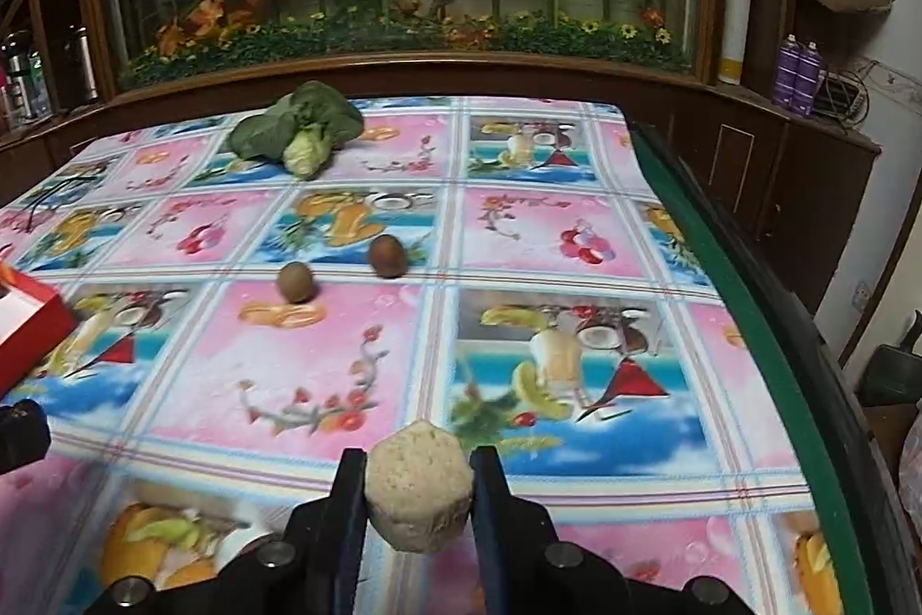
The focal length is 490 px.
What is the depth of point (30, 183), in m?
1.208
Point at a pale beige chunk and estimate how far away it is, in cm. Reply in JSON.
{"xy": [419, 497], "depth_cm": 9.7}
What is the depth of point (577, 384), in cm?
22.5
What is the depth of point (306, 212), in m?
0.373
